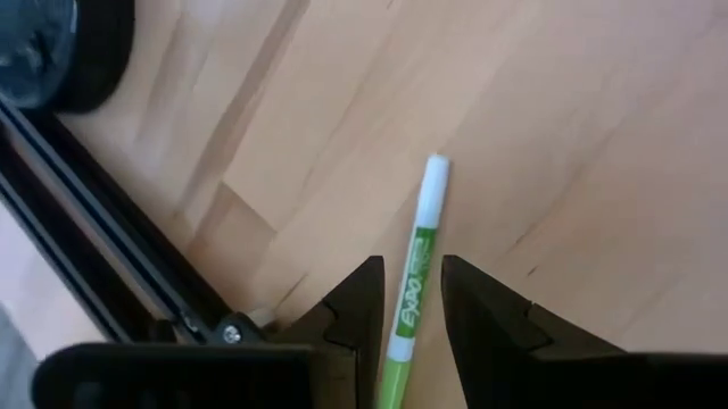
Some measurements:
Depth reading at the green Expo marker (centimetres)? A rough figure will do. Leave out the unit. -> 16
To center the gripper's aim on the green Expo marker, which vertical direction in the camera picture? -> up
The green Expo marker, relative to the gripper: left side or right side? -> right
